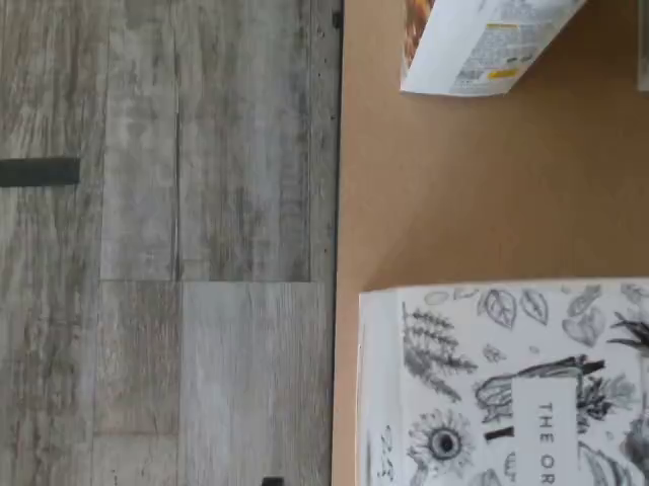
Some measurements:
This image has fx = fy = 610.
| farther item, the spot at (113, 274) vs the spot at (586, 467) | spot at (113, 274) |
| the spot at (143, 48) observed depth (centimetres) | 40.9 |
| farther from lens, the spot at (195, 134) or the spot at (619, 177) | spot at (195, 134) |
| distance camera to the spot at (519, 140) (centimetres) | 32.9 |
| the spot at (198, 198) depth value (centimetres) | 40.1 |
